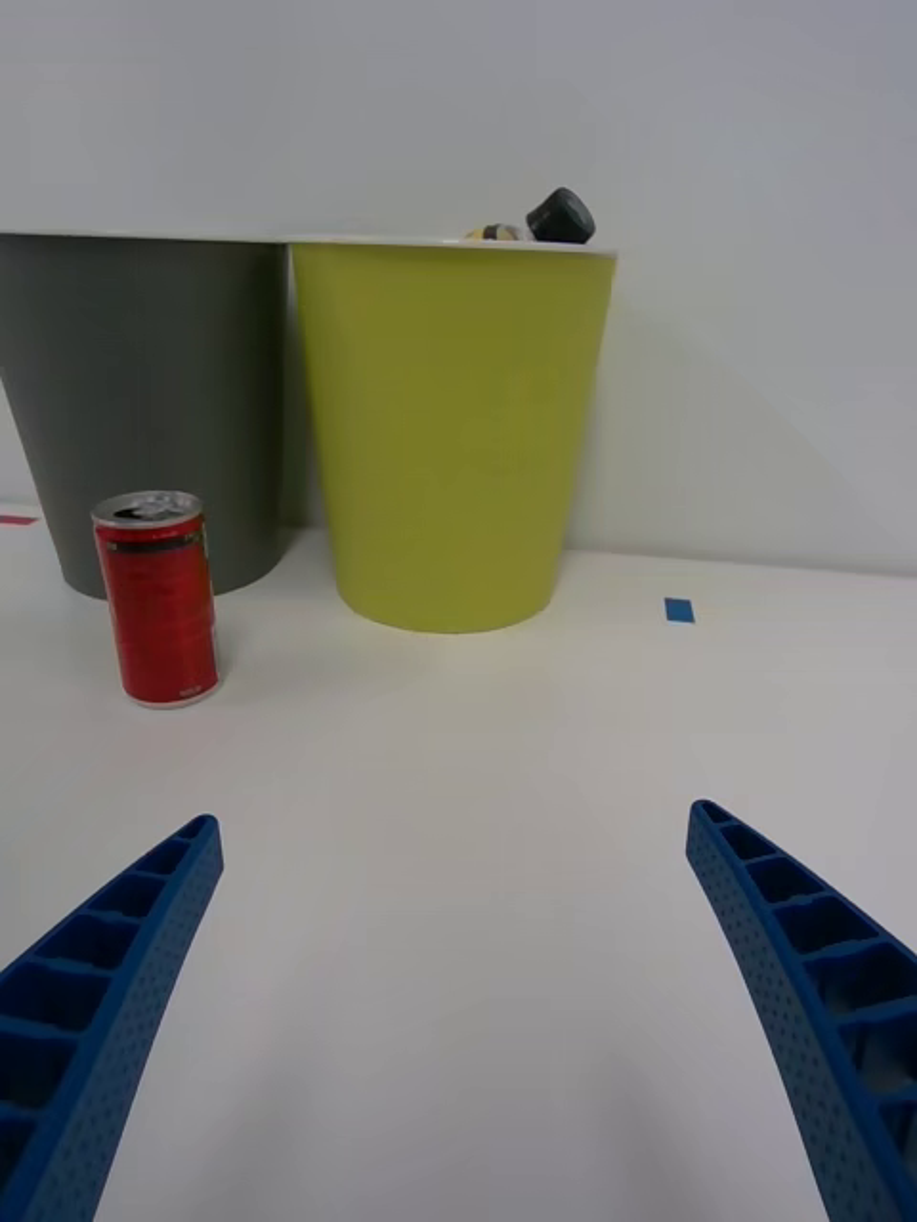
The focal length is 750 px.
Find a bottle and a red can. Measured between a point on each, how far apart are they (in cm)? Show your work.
Bottle: pixel (562, 214), depth ≈ 38.3 cm
Red can: pixel (153, 562), depth ≈ 36.2 cm
Offset in the image plane ≈ 27.0 cm
Depth offset = 38.3 − 36.2 = 2.1 cm
Straight-line distance = √(offset in the image plane² + depth offset²) = √(27.0² + 2.1²) = 27.1 cm
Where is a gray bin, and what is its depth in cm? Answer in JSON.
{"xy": [100, 367], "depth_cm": 43.0}
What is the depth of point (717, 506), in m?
0.61
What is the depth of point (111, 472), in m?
0.46
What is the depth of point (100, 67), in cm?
53.4
